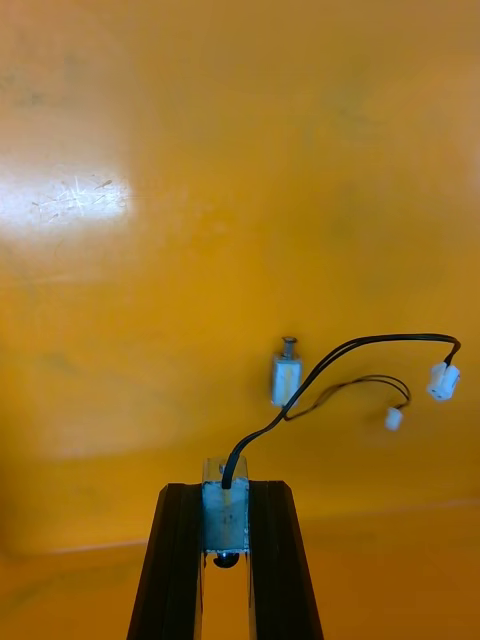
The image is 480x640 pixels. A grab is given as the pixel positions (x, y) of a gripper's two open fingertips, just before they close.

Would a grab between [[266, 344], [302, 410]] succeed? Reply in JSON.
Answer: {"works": false, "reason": "slips"}

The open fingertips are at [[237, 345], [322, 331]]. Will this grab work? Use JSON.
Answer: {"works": false, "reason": "slips"}

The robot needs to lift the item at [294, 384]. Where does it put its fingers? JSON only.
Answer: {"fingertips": [[244, 385], [325, 371]]}

